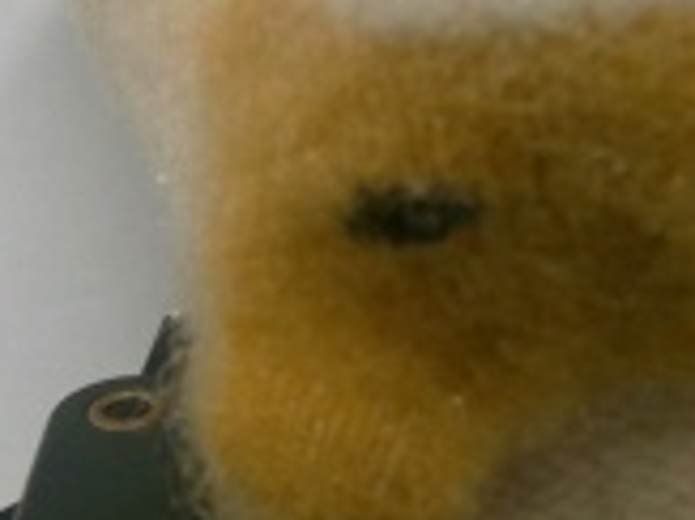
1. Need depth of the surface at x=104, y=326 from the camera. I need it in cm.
About 14.5 cm from the camera.
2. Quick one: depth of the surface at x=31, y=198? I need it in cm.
That's 15.2 cm.
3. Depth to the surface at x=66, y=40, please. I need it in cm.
That's 16.1 cm.
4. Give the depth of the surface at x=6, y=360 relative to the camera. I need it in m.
0.144 m.
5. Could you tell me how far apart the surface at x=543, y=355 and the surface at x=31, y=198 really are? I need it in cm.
11.5 cm or so.
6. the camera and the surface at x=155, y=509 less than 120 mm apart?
Yes
